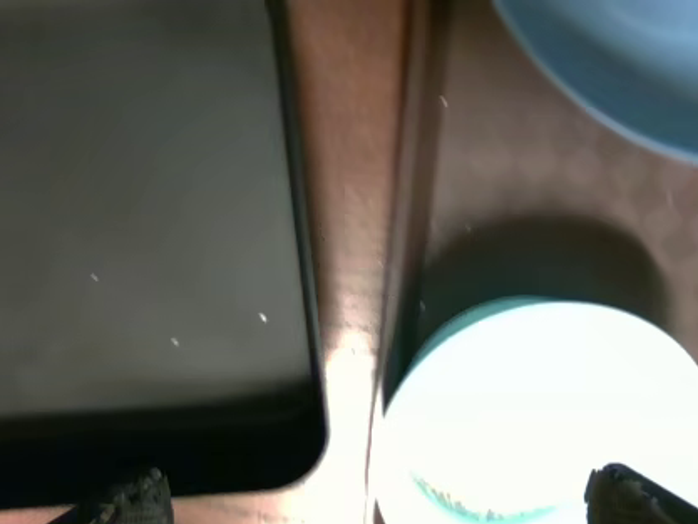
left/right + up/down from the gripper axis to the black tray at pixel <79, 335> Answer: left by 11.8 cm; down by 3.5 cm
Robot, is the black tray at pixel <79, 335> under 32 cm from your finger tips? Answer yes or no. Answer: yes
